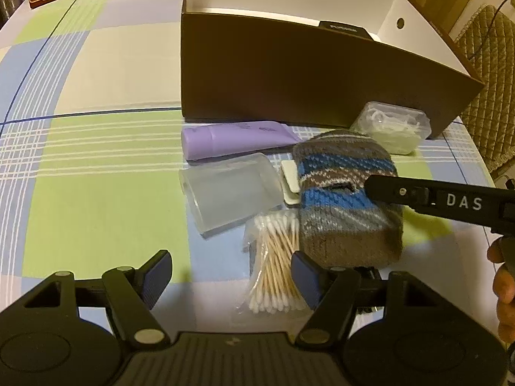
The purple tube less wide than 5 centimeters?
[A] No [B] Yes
B
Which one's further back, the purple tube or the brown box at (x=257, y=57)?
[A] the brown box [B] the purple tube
B
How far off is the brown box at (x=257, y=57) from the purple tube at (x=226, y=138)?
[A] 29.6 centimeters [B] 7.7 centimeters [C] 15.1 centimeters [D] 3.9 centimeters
B
